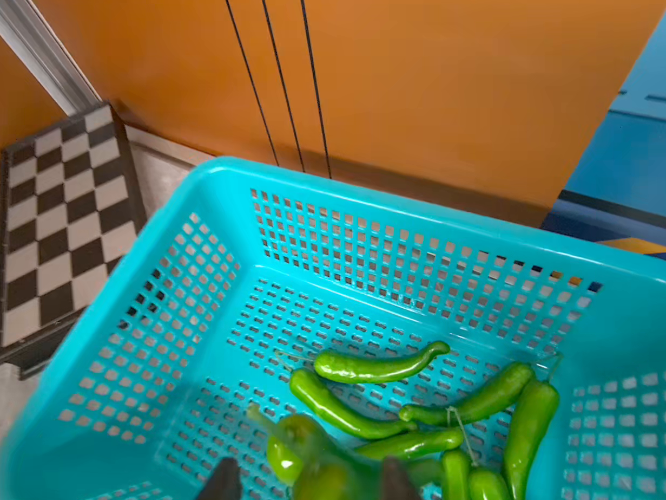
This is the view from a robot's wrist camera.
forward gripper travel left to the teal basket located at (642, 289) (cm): 12
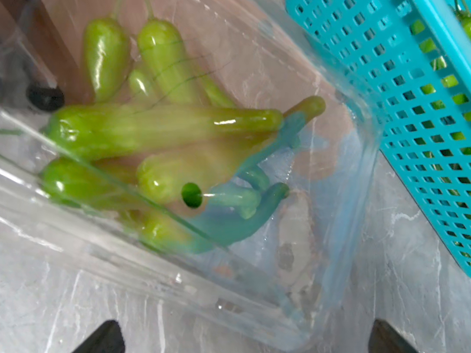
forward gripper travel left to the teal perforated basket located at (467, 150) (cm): 10
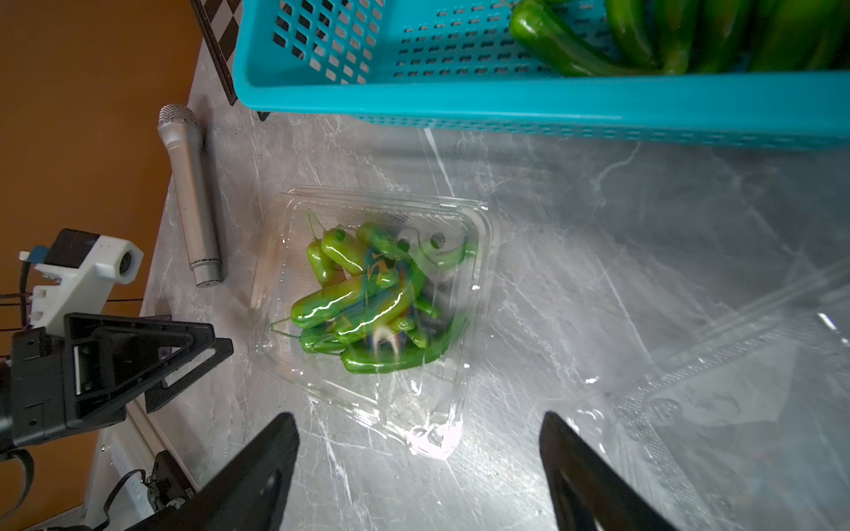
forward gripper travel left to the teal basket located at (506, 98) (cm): 6
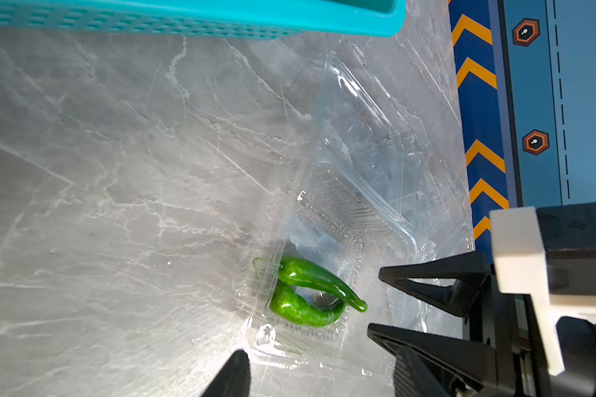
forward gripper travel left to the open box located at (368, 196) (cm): 24
